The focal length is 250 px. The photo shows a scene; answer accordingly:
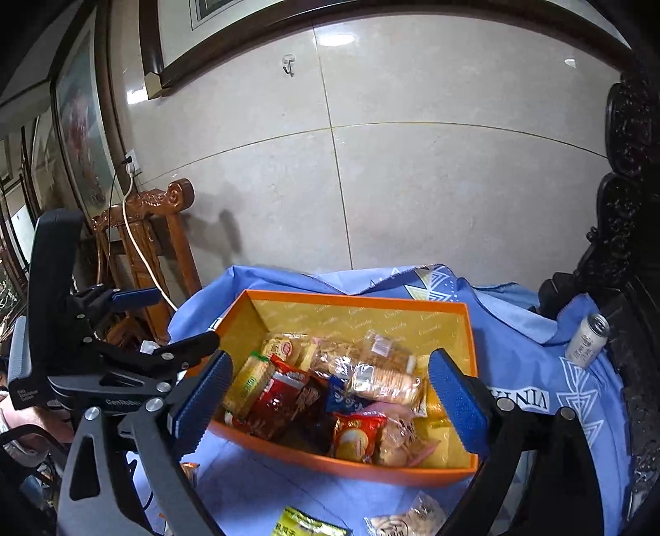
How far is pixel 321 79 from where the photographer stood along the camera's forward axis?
0.32m

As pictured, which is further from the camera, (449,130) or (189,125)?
(189,125)

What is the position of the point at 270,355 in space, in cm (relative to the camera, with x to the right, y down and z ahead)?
(-9.3, 11.5, 37.1)

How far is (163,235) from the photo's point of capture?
71.2cm

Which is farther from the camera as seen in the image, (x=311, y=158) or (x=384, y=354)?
(x=311, y=158)

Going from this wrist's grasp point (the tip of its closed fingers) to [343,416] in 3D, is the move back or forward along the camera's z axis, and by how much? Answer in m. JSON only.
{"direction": "forward", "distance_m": 0.127}

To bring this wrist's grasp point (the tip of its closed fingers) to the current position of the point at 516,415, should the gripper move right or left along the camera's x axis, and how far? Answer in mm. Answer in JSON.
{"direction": "right", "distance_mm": 58}

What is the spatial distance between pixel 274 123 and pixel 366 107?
172 millimetres

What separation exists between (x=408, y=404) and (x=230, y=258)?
568 mm

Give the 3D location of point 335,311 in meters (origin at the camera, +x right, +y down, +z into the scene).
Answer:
(0.006, 0.044, 0.371)

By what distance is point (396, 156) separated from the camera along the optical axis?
365mm

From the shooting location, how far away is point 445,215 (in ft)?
1.29

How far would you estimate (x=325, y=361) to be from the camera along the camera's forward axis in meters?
0.37

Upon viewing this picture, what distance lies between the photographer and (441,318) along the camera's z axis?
1.059 ft

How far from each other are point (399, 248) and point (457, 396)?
0.41 metres

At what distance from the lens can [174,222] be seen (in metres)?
0.43

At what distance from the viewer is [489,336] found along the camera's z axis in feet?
1.22

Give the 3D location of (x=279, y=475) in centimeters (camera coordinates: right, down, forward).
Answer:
(-6.8, 25.4, 25.4)

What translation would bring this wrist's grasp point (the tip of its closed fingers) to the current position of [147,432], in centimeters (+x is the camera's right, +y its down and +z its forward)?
(-5.4, 0.7, -8.1)

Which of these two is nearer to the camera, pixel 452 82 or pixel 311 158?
pixel 452 82

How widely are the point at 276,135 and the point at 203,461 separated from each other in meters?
0.56

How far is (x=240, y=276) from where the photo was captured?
1.894ft

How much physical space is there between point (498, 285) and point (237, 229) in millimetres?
592

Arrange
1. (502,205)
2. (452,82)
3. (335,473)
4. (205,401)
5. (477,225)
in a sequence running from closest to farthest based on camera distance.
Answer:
(205,401) < (335,473) < (452,82) < (502,205) < (477,225)

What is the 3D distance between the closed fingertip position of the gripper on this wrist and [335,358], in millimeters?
247

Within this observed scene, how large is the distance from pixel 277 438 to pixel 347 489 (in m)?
0.11

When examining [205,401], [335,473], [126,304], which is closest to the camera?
[205,401]
